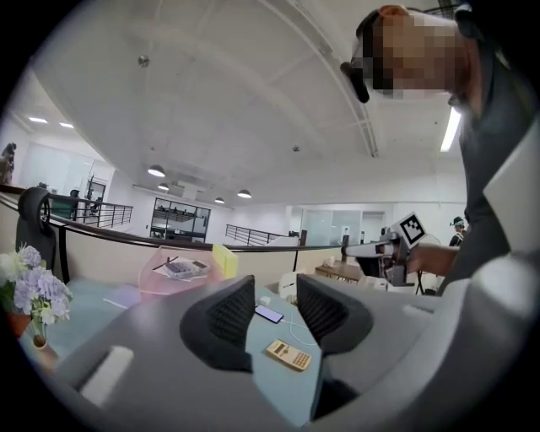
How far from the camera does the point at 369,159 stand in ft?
9.331

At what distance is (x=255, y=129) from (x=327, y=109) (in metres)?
1.844

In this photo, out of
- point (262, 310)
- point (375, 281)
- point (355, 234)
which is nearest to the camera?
point (262, 310)

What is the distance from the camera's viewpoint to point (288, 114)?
89.84 inches

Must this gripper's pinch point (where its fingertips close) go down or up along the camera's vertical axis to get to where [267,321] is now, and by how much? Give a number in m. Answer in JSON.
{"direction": "down", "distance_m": 0.455}

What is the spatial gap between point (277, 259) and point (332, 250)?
1447 millimetres

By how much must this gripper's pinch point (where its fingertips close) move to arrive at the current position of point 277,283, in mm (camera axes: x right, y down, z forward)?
(42, 623, 1037)

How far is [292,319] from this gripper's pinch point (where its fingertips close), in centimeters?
64.4

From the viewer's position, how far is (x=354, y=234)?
452.0 cm

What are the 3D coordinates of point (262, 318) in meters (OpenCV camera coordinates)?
(-0.045, 0.508, 0.510)

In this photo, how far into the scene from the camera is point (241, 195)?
4.881 m

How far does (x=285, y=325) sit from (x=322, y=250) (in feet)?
5.058

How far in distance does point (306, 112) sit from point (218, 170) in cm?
446.0

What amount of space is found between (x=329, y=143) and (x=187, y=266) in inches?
153.45

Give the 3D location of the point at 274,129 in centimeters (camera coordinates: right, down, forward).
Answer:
(6.7, -219.2, 290.5)

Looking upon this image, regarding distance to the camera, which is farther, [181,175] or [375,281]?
[181,175]

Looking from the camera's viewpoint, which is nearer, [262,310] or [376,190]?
[262,310]

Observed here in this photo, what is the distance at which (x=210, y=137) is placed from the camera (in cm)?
325.0

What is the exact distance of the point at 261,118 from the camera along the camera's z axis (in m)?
2.585

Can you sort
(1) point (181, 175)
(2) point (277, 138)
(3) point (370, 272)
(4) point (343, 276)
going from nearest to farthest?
(3) point (370, 272), (4) point (343, 276), (2) point (277, 138), (1) point (181, 175)

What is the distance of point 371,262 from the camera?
257mm

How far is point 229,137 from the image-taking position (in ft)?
10.744

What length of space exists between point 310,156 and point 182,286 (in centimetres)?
442.4

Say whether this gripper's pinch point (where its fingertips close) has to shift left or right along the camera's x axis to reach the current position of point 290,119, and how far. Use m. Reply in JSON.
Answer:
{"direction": "right", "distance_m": 0.404}

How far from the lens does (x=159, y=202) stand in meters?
4.989

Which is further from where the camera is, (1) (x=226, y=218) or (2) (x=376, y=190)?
(1) (x=226, y=218)

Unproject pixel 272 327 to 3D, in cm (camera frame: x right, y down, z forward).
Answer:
(0.0, 50.8, 45.1)
